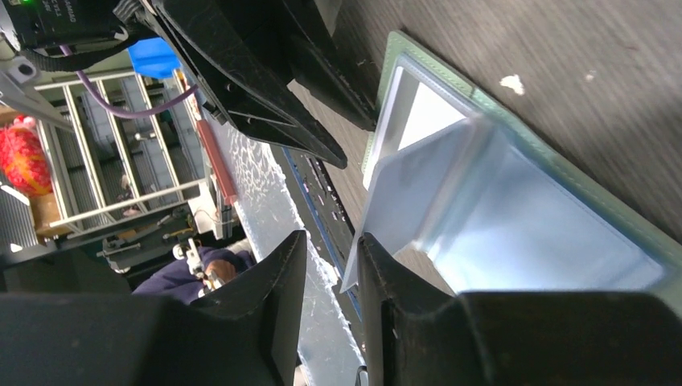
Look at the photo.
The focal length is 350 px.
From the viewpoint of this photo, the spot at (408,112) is 0.174 m away.
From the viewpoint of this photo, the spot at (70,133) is 3.752 m away.
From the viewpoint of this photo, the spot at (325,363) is 0.547 m away.
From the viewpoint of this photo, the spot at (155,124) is 3.959 m away.
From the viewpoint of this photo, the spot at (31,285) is 3.473 m away.
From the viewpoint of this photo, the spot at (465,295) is 0.036 m away.
